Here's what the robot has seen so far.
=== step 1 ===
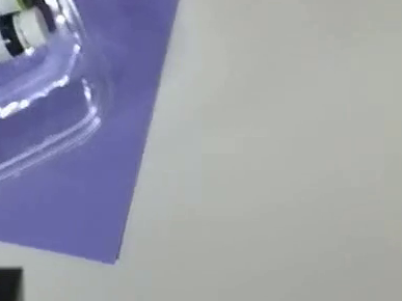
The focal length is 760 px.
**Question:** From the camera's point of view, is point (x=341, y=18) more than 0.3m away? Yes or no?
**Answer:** Yes

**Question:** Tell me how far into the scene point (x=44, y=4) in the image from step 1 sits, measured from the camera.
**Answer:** 0.433m

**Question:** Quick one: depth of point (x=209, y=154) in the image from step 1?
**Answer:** 0.493m

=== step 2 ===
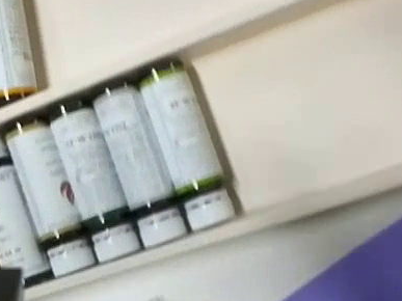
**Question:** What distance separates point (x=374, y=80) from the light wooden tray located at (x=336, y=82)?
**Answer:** 0.017m

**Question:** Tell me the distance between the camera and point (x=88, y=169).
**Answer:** 0.365m

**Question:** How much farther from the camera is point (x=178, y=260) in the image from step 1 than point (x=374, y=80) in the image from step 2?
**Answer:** 0.151m

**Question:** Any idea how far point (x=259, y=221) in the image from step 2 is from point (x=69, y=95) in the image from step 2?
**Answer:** 0.109m

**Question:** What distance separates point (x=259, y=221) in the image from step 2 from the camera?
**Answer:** 0.363m

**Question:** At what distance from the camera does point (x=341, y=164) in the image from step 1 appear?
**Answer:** 0.503m

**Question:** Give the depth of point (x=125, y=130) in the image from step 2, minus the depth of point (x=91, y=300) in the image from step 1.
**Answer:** -0.172m

